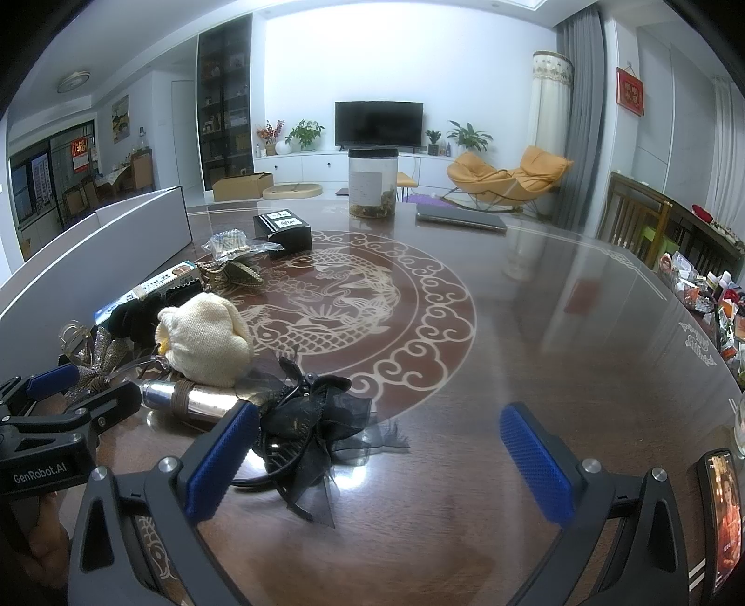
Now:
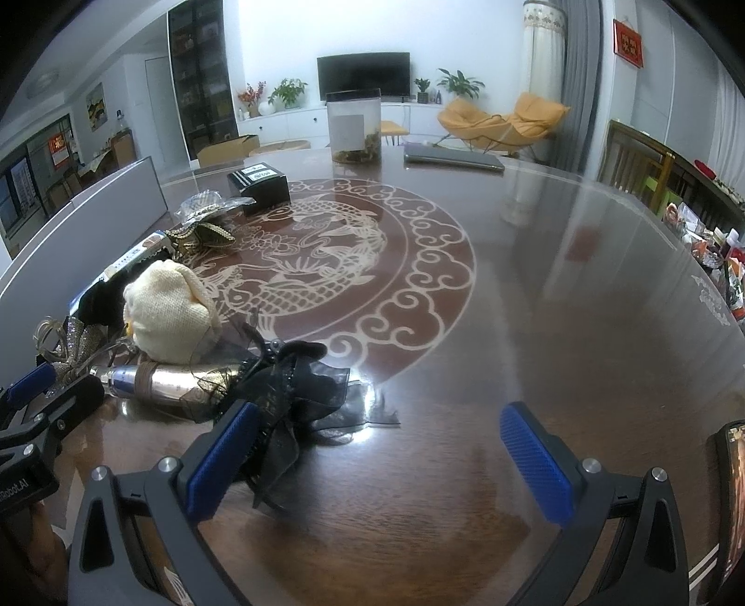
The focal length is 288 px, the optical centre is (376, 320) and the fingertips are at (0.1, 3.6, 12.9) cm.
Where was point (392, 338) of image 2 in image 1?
[403, 380]
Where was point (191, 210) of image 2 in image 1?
[222, 247]
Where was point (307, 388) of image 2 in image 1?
[335, 413]
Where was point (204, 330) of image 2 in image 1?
[243, 359]
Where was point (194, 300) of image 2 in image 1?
[234, 332]
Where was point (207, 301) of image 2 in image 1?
[246, 335]
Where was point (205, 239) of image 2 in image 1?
[233, 276]
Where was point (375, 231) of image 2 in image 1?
[390, 286]
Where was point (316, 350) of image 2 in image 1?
[344, 384]
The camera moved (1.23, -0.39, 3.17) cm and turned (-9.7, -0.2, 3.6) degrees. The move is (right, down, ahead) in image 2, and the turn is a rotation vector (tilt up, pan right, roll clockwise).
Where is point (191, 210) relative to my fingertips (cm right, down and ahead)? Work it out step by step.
Same point in image 1: (222, 247)
Lens distortion: too large to triangulate
Depth ≈ 23.2 cm
Right of the camera ≈ -18.9 cm
Down from the camera ≈ -11.2 cm
From the fingertips = (right, down, depth) - fingertips = (-18.9, -11.2, 23.2) - (0.1, 3.6, 12.9) = (-19.0, -14.8, 10.3) cm
Would closing now pinch that exact spot? no
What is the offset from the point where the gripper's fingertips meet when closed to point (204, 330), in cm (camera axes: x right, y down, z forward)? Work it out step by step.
Same point in image 1: (243, 359)
Lens distortion: too large to triangulate
Depth ≈ 14.2 cm
Right of the camera ≈ -9.8 cm
Down from the camera ≈ 0.6 cm
From the fingertips = (right, down, depth) - fingertips = (-9.8, 0.6, 14.2) - (0.1, 3.6, 12.9) = (-9.9, -3.0, 1.3) cm
Would closing now pinch that exact spot? no
